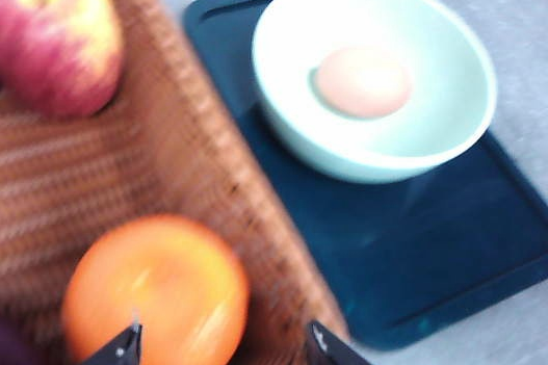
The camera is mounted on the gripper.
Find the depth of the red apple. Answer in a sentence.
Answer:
I'd estimate 9 inches.
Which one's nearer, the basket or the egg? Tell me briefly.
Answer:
Closer: the basket
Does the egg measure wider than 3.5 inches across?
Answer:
Nope
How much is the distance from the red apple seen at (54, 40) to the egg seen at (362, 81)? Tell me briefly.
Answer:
Close to 8 inches.
